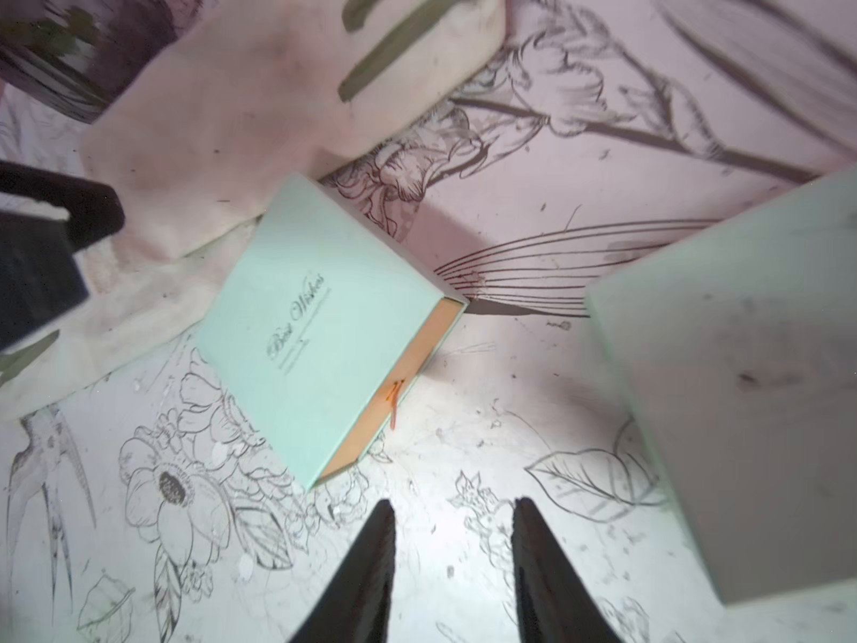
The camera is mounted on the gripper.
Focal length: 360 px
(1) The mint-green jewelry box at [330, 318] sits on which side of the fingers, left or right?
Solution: Left.
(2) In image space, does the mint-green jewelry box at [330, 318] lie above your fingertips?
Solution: Yes.
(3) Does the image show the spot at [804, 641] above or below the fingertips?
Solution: Below.
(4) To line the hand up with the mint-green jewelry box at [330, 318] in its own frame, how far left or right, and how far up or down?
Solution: Left by 5.0 cm, up by 2.2 cm.
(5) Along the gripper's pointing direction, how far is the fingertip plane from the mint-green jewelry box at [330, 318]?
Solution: 6.7 cm.
